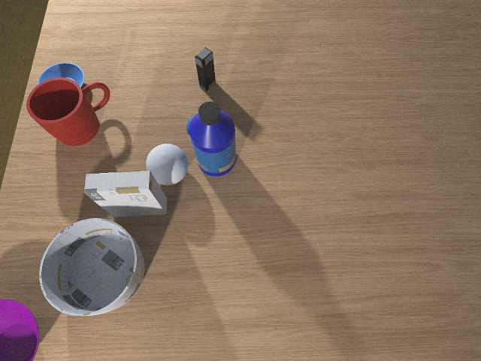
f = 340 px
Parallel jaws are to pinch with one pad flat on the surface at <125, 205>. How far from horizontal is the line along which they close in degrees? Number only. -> 0
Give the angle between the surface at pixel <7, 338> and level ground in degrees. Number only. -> 0
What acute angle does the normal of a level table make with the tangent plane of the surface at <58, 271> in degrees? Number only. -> 6
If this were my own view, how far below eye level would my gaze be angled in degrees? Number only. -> 67
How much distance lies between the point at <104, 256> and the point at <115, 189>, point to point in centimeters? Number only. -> 13.7
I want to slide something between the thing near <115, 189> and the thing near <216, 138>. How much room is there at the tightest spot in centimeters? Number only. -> 7.5
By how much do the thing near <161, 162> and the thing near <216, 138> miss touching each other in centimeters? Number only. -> 1.4
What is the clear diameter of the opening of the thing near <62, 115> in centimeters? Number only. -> 7.7
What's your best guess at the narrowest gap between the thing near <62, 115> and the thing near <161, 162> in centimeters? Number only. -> 12.1
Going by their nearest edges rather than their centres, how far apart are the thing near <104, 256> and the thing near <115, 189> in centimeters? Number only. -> 2.1
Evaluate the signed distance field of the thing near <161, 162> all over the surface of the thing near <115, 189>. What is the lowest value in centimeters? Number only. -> 1.4
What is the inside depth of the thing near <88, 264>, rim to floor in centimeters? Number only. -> 6.2
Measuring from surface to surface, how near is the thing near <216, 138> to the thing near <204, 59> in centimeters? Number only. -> 10.9
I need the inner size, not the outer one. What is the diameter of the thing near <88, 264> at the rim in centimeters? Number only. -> 12.3
